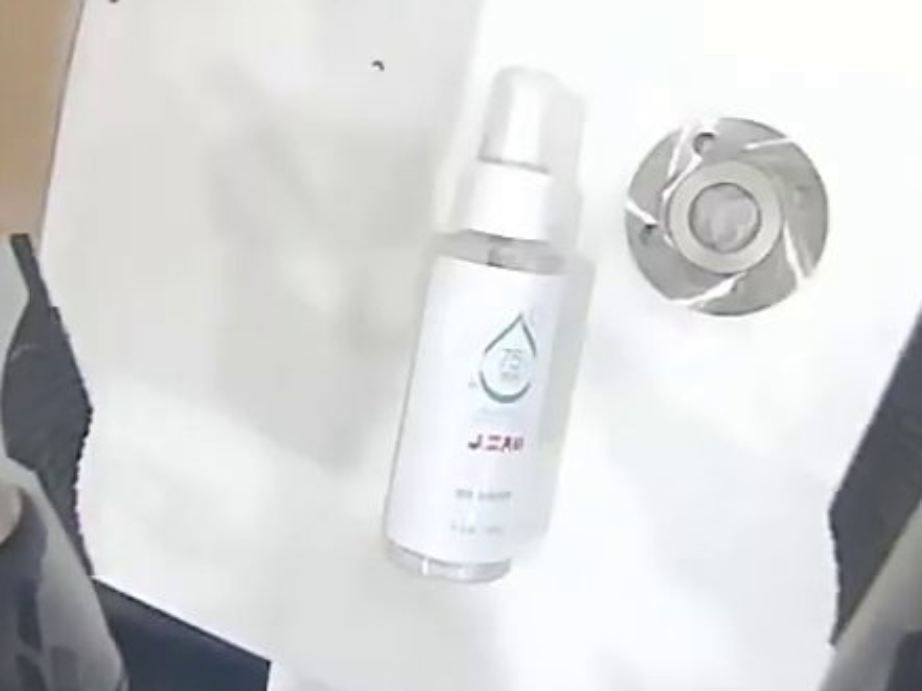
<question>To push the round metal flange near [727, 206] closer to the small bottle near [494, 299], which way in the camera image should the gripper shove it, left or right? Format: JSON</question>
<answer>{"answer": "left"}</answer>
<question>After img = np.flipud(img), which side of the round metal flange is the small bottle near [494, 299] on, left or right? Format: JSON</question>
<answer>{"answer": "left"}</answer>
